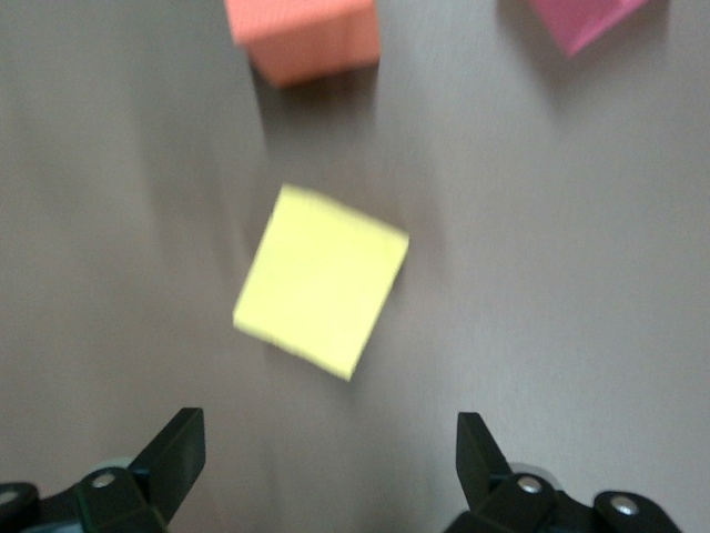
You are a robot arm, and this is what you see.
Taking the top-left corner as the origin, which would have the minimum y pixel coordinate, the yellow block at (316,288) or the orange block at (296,41)? Format: JSON
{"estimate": "the orange block"}
Someone sees this photo reflected in a mirror. Which half, right or left, should they look at to find the pink block at (575,22)? Format: JSON
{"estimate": "left"}
If a robot told to pick up whichever of the pink block at (575,22) or the yellow block at (316,288) is on the right grabbed the wrong one, which did it grab? Format: JSON
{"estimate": "the yellow block"}
If this photo were flipped upside down, would the orange block at (296,41) appear above the yellow block at (316,288)? Format: JSON
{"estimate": "no"}
